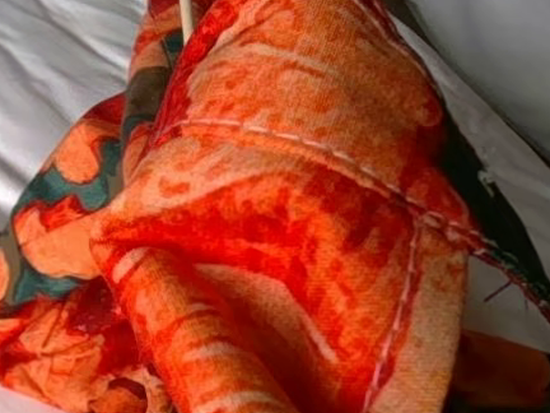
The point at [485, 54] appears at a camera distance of 52.3 in.
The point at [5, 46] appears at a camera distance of 24.6 in.
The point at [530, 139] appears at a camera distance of 52.0 in.
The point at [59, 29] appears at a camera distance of 25.7 in.
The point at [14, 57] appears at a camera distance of 24.4 in.
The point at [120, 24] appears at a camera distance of 26.8 in.
